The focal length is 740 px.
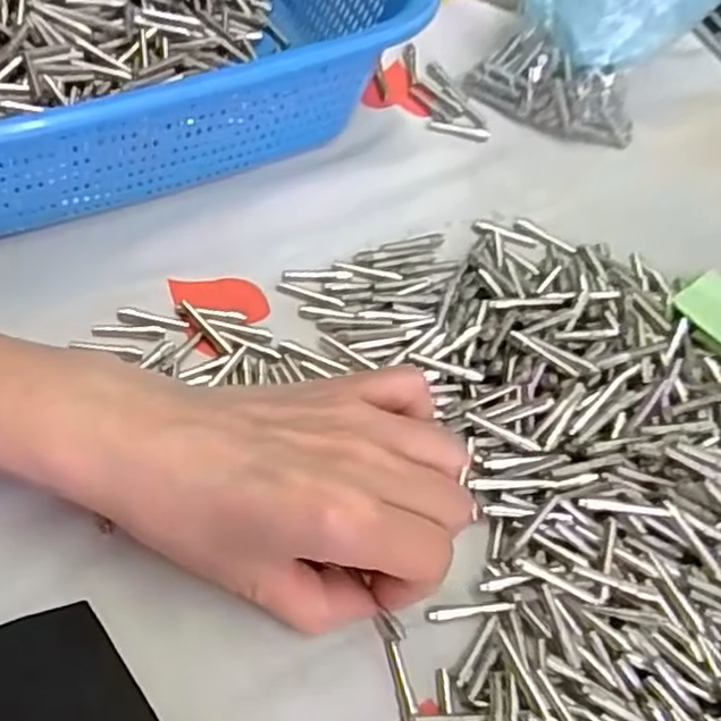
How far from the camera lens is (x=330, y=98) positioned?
34.8 centimetres

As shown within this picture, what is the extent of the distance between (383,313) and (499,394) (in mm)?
56

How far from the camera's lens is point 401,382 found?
245mm

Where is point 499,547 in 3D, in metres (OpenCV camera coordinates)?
(0.046, 0.069, 0.283)

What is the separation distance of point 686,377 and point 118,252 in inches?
8.97

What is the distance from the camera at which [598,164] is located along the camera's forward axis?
0.42 m

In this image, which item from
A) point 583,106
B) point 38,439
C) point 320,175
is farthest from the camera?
point 583,106

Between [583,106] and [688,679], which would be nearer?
[688,679]

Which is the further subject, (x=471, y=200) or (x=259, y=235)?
(x=471, y=200)

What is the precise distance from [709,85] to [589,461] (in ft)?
0.81

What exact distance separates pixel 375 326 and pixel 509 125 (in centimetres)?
15.3

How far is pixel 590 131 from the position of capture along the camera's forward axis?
0.42m

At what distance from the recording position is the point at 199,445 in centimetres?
20.9

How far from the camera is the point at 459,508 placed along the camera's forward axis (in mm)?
240

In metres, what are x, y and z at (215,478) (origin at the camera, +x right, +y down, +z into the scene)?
(-0.042, 0.034, 0.206)

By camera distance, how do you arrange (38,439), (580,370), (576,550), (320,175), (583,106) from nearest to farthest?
(38,439)
(576,550)
(580,370)
(320,175)
(583,106)

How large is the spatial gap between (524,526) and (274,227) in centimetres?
16.3

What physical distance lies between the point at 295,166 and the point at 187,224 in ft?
0.21

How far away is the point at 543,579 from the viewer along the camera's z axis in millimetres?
266

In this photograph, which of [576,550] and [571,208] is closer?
[576,550]

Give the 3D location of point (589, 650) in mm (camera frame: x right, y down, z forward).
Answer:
(72, 98, 264)

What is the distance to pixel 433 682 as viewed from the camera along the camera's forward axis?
9.81 inches

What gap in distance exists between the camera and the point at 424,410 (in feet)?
0.82
